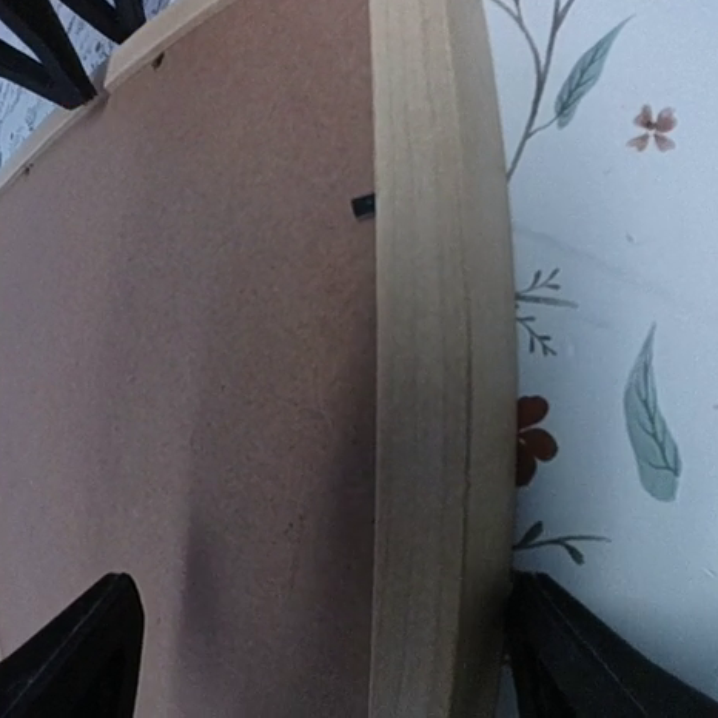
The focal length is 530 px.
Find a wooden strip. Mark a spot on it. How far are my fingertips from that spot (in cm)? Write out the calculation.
Where the fingertips would meet: pixel (325, 606), depth ≈ 9.4 cm
Wooden strip: pixel (446, 413), depth ≈ 9.4 cm
Forward = object depth - fingertip depth = 9.4 - 9.4 = 0.0 cm
Right of the fingertips ≈ 2.2 cm
Down from the fingertips ≈ -3.8 cm
Straight-line distance = √(forward² + right² + down²) = √(0.0² + 2.2² + (-3.8)²) = 4.4 cm
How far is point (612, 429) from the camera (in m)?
0.088
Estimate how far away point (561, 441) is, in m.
0.094
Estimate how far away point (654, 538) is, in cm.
8.0
